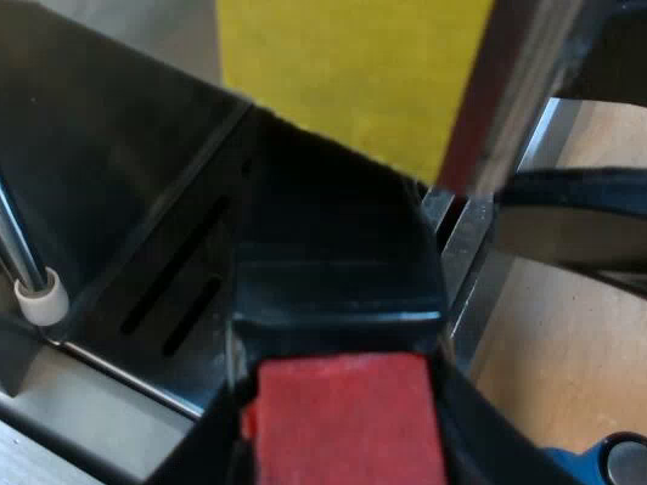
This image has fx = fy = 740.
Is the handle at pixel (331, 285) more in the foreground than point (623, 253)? yep
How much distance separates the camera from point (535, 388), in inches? 12.2in
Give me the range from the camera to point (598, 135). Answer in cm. 39.9cm
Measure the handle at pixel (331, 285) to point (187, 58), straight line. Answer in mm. 32mm
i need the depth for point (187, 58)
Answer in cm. 8.6cm
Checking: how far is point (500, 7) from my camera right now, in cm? 6.1cm
